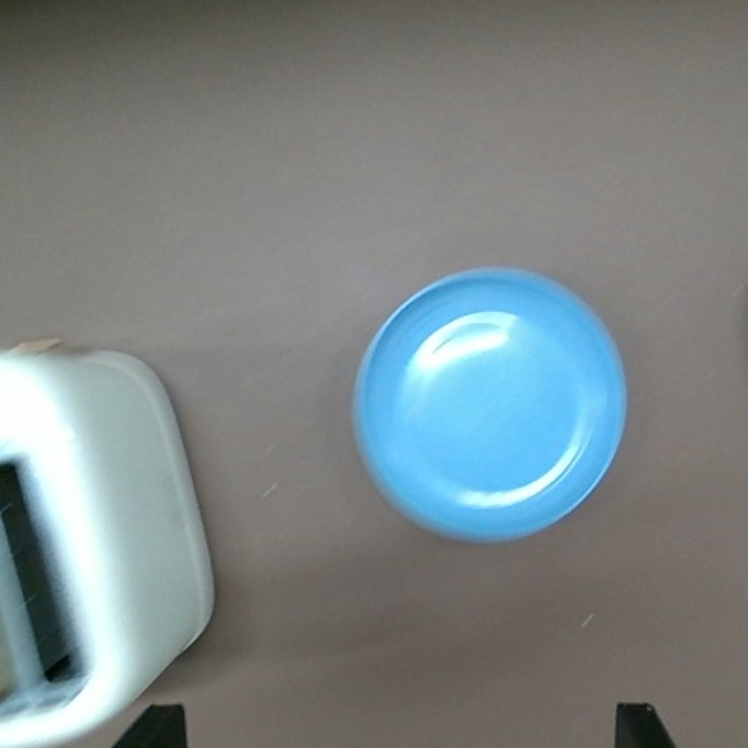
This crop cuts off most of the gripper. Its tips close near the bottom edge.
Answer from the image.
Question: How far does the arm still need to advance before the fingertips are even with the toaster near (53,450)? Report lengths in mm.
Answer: 233 millimeters

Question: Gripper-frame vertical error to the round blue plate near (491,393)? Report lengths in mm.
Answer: Up by 66 millimeters

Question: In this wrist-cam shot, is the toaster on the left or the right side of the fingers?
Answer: Left

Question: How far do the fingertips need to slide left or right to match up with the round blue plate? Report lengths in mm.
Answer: Right by 41 millimeters

